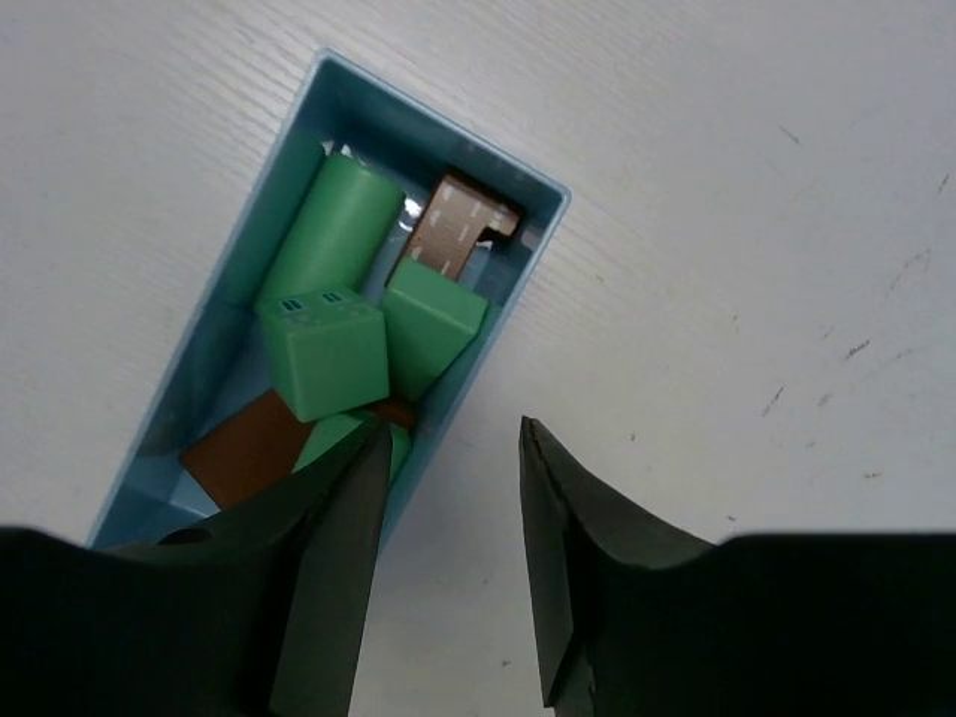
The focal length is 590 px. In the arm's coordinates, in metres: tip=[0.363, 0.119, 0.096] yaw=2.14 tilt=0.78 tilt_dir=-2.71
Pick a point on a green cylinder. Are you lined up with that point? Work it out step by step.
Green cylinder: at (350, 209)
Going straight down, the gripper lands at: (447, 417)
Offset right in the picture ≈ -0.028 m
Offset up in the picture ≈ 0.062 m
Picture right, in the arm's axes = (cos(yaw), sin(yaw)) = (cos(2.14), sin(2.14)) = (-0.539, 0.842)
Picture up, in the arm's axes = (-sin(yaw), cos(yaw)) = (-0.842, -0.539)
Move = offset right × picture right + offset up × picture up = -0.028 × (-0.539, 0.842) + 0.062 × (-0.842, -0.539) = (-0.037, -0.057) m
New position = tip + move = (0.363, 0.119) + (-0.037, -0.057) = (0.326, 0.062) m
Length of the move = √((-0.037)² + (-0.057)²) = 0.068 m
Lined up (within 0.02 m)? 0.068 ≥ 0.02, so no
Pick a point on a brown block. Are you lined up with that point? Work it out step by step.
Brown block: at (250, 451)
Going straight down, the gripper lands at: (447, 417)
Offset right in the picture ≈ -0.064 m
Offset up in the picture ≈ -0.018 m
Picture right, in the arm's axes = (cos(yaw), sin(yaw)) = (cos(2.14), sin(2.14)) = (-0.539, 0.842)
Picture up, in the arm's axes = (-sin(yaw), cos(yaw)) = (-0.842, -0.539)
Move = offset right × picture right + offset up × picture up = -0.064 × (-0.539, 0.842) + (-0.018) × (-0.842, -0.539) = (0.050, -0.044) m
New position = tip + move = (0.363, 0.119) + (0.050, -0.044) = (0.413, 0.075) m
Length of the move = √(0.050² + (-0.044)²) = 0.067 m
Lined up (within 0.02 m)? 0.067 ≥ 0.02, so no
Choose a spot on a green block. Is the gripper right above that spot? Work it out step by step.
Green block: at (433, 314)
Going straight down, the gripper lands at: (447, 417)
Offset right in the picture ≈ -0.003 m
Offset up in the picture ≈ 0.029 m
Picture right, in the arm's axes = (cos(yaw), sin(yaw)) = (cos(2.14), sin(2.14)) = (-0.539, 0.842)
Picture up, in the arm's axes = (-sin(yaw), cos(yaw)) = (-0.842, -0.539)
Move = offset right × picture right + offset up × picture up = -0.003 × (-0.539, 0.842) + 0.029 × (-0.842, -0.539) = (-0.023, -0.018) m
New position = tip + move = (0.363, 0.119) + (-0.023, -0.018) = (0.340, 0.101) m
Length of the move = √((-0.023)² + (-0.018)²) = 0.029 m
Lined up (within 0.02 m)? 0.029 ≥ 0.02, so no
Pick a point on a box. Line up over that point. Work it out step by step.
Box: at (347, 111)
Going straight down, the gripper lands at: (447, 417)
Offset right in the picture ≈ -0.029 m
Offset up in the picture ≈ 0.091 m
Picture right, in the arm's axes = (cos(yaw), sin(yaw)) = (cos(2.14), sin(2.14)) = (-0.539, 0.842)
Picture up, in the arm's axes = (-sin(yaw), cos(yaw)) = (-0.842, -0.539)
Move = offset right × picture right + offset up × picture up = -0.029 × (-0.539, 0.842) + 0.091 × (-0.842, -0.539) = (-0.061, -0.073) m
New position = tip + move = (0.363, 0.119) + (-0.061, -0.073) = (0.302, 0.046) m
Length of the move = √((-0.061)² + (-0.073)²) = 0.095 m
Lined up before the move (within 0.02 m)? 0.095 ≥ 0.02, so no
